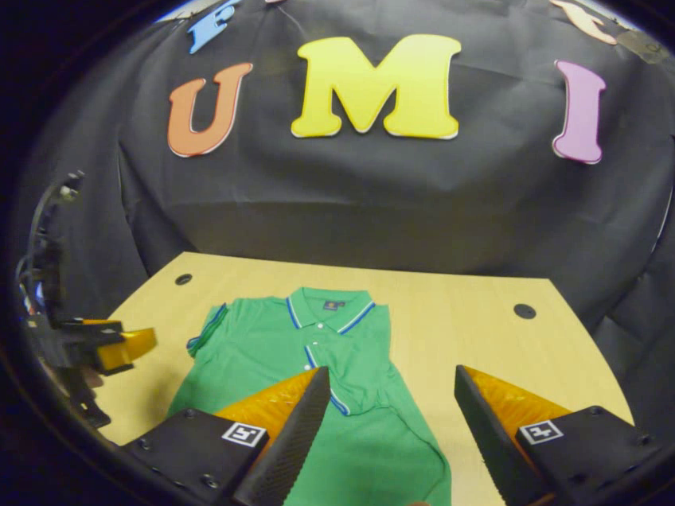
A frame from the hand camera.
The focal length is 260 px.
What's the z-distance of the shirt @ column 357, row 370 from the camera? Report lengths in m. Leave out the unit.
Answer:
0.346
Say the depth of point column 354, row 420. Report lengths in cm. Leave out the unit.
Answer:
26.8
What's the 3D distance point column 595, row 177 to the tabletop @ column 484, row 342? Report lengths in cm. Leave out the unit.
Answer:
52.5
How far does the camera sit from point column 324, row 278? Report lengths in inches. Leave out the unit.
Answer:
23.7
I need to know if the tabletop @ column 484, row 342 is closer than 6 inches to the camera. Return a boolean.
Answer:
false
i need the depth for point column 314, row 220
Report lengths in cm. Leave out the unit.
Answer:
59.4
